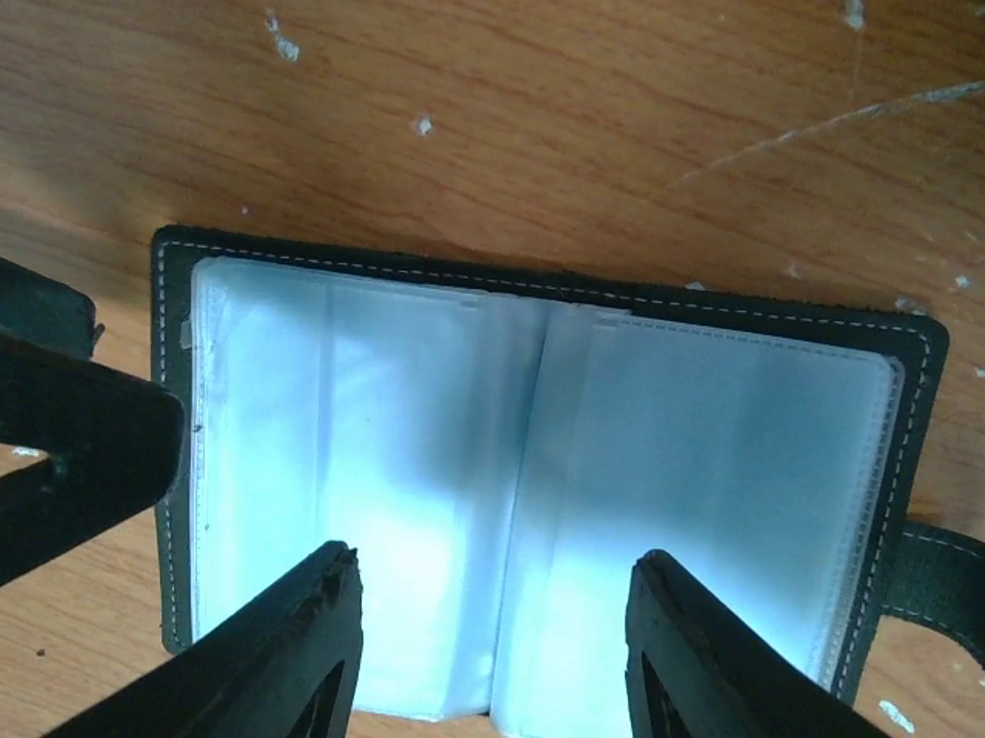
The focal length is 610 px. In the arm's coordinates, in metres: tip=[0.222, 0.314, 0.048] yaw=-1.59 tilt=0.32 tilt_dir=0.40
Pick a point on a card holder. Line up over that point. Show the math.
Card holder: pixel (508, 431)
Where the gripper would land: (520, 500)
Offset right in the picture: about -0.002 m
Offset up in the picture: about 0.015 m
Picture right, in the arm's axes = (cos(yaw), sin(yaw)) = (cos(-1.59), sin(-1.59)) = (-0.019, -1.000)
Picture up, in the arm's axes = (-sin(yaw), cos(yaw)) = (1.000, -0.019)
Move = offset right * picture right + offset up * picture up = -0.002 * (-0.019, -1.000) + 0.015 * (1.000, -0.019) = (0.015, 0.002) m
New position = tip + move = (0.222, 0.314) + (0.015, 0.002) = (0.237, 0.316) m
Distance to move = sqrt(0.015^2 + 0.002^2) = 0.015 m
Lined up before the move (within 0.02 m)? 0.015 < 0.02, so yes
